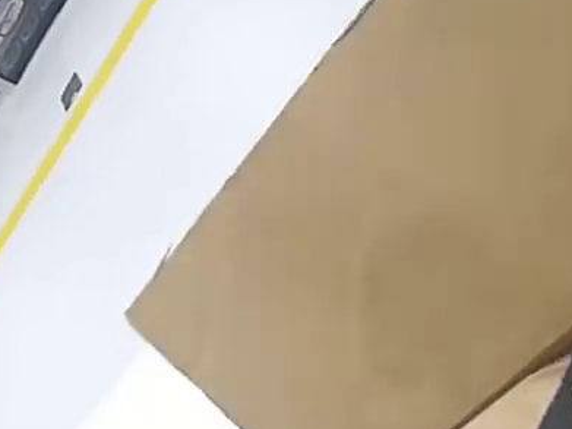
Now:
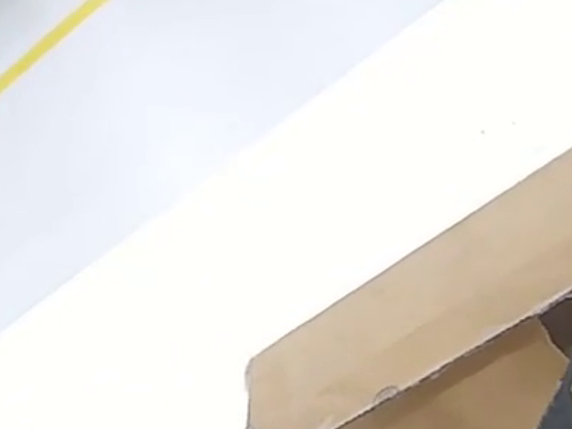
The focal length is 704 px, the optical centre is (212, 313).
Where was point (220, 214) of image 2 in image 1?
hidden
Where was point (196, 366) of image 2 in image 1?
hidden
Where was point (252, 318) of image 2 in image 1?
hidden
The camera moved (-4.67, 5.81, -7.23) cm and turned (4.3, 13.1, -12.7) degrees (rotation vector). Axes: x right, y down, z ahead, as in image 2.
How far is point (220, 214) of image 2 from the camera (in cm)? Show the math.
Match in image 1: hidden, so can't triangulate
Depth by eye ≈ 63.8 cm
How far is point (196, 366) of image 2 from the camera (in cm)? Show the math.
Match in image 1: hidden, so can't triangulate
Depth by eye ≈ 57.8 cm
